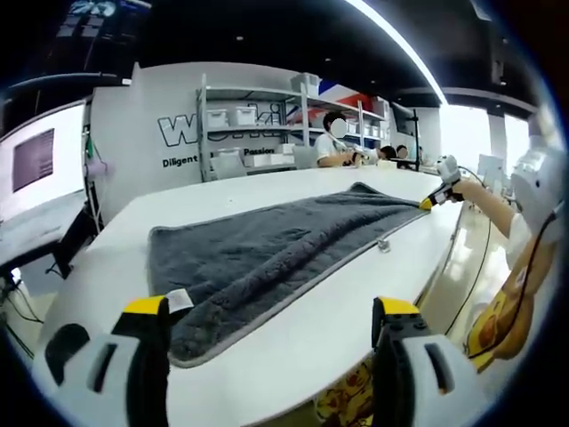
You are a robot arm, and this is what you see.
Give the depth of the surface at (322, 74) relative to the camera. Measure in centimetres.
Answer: 291.1 cm.
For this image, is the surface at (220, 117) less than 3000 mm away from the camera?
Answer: Yes.
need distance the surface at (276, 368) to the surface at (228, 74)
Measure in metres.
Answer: 3.237 m.
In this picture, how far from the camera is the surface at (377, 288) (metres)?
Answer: 0.208 m.
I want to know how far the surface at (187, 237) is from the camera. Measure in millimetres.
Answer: 351 mm.
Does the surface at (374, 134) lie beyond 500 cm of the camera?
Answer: No.
